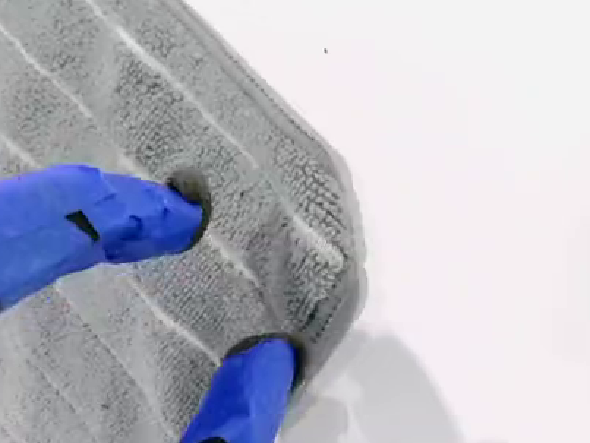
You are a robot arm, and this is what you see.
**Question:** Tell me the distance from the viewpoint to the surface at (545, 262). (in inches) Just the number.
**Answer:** 5.5

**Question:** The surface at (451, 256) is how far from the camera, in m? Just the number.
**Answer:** 0.148

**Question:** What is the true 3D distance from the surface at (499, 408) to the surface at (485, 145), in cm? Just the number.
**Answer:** 5.9

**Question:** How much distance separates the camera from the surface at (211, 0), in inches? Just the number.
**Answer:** 6.8

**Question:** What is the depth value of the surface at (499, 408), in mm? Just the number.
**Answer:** 143

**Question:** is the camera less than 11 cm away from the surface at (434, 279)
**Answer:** no

